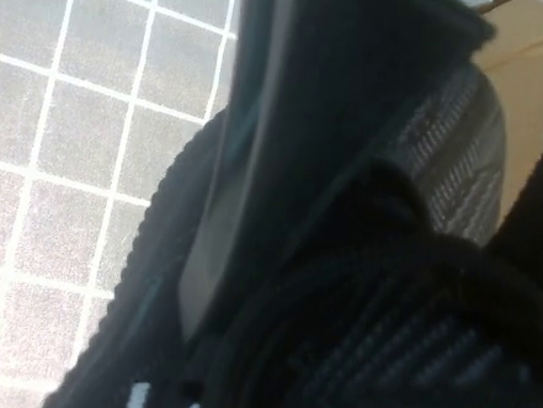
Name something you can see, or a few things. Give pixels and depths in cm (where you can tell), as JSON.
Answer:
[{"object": "box", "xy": [534, 67], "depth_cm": 31.9}, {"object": "shoe", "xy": [405, 351]}]

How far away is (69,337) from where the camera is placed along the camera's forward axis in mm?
342

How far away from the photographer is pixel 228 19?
1.274ft

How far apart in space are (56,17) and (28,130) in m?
0.055

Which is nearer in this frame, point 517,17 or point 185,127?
point 517,17

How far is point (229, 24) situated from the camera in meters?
0.389

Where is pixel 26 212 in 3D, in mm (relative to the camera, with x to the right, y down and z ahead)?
(-113, 4, 338)

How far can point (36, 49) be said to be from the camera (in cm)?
34.6

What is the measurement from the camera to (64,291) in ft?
1.123

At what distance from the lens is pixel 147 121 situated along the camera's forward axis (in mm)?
366

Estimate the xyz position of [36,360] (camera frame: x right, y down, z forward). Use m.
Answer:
(-0.108, 0.072, 0.334)

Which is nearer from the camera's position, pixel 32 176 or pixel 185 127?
pixel 32 176

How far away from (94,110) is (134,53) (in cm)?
3.5

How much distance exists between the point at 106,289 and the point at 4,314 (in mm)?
48

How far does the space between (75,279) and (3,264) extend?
0.033 meters

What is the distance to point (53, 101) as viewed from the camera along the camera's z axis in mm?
347

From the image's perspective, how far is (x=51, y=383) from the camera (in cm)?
33.6

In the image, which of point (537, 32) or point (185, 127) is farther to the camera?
point (185, 127)
